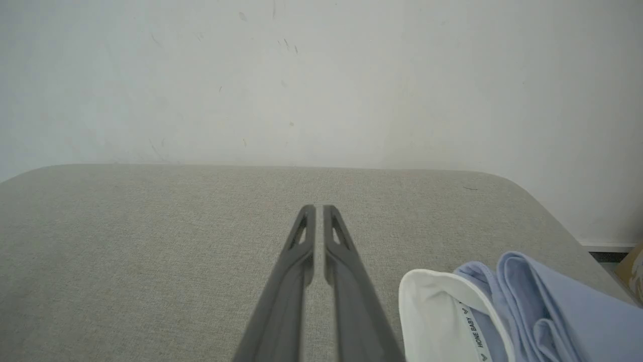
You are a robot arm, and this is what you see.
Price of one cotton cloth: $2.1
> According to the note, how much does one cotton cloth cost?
One cotton cloth costs $2.1.
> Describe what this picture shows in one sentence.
Two dark gripper fingers reach over a grey-beige surface in front of a pale wall, with folded light blue fabric and a white item with printed lettering at the lower right.
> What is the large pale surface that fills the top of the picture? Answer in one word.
Wall
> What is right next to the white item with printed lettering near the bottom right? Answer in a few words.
Folded light blue fabric
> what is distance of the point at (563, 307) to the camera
Approximately 6.0in.
